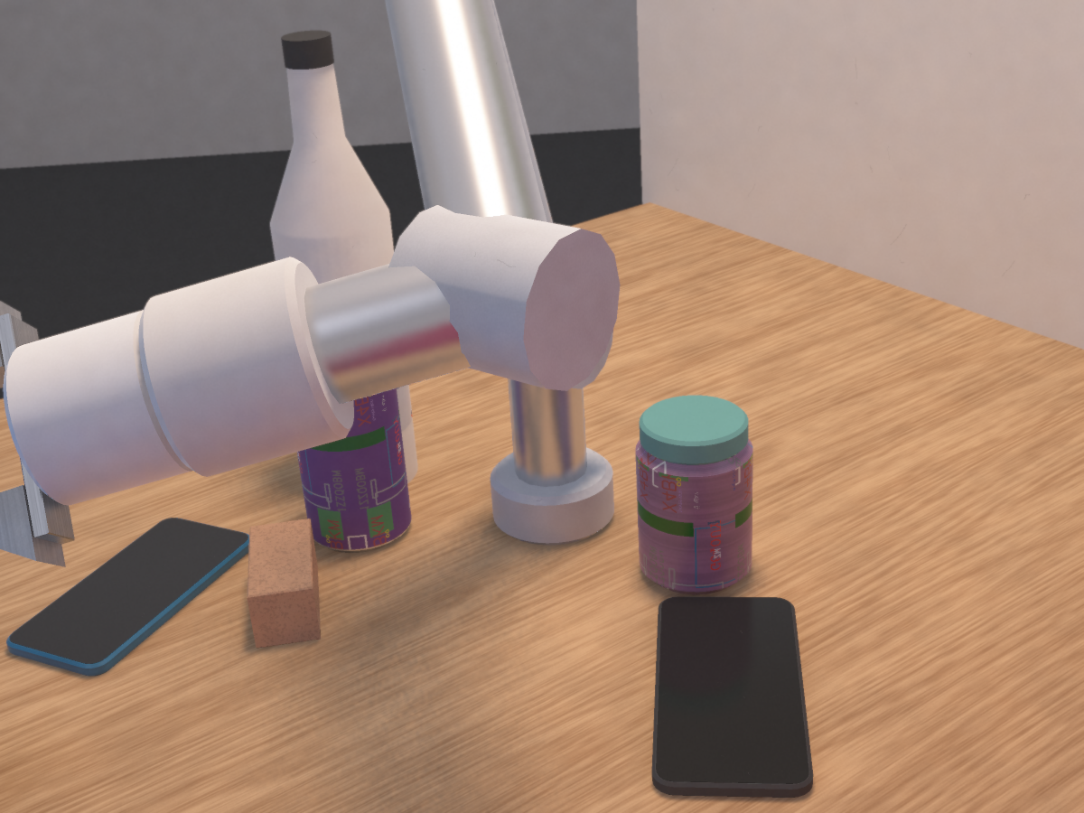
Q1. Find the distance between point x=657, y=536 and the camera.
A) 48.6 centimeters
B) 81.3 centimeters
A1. B

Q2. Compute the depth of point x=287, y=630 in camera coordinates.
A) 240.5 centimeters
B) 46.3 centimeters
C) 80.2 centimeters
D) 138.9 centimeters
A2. C

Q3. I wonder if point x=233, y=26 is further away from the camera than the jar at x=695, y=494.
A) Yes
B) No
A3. A

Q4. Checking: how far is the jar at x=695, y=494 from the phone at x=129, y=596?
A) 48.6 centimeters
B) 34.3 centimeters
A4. B

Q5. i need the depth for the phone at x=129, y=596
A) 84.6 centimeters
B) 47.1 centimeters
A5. A

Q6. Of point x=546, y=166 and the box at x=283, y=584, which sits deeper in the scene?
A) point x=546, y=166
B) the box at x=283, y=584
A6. A

